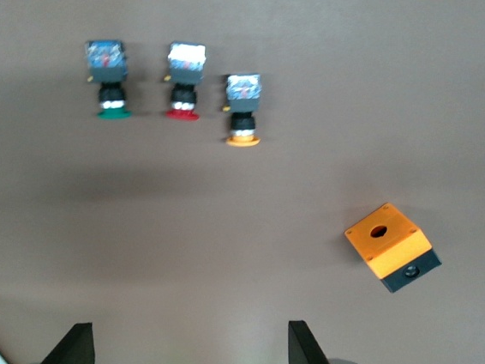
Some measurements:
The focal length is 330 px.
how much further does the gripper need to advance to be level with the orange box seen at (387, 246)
23.3 cm
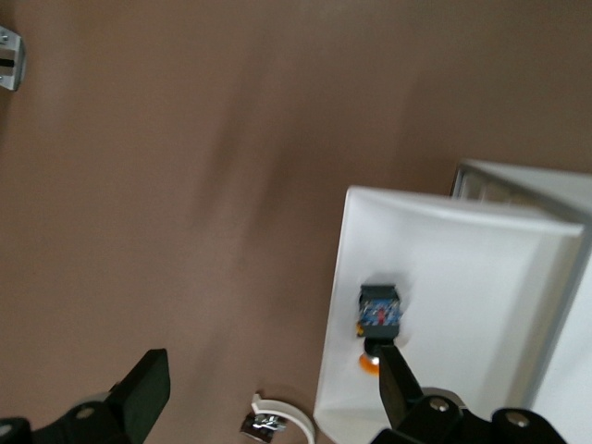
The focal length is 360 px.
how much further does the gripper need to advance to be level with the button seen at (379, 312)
14.9 cm
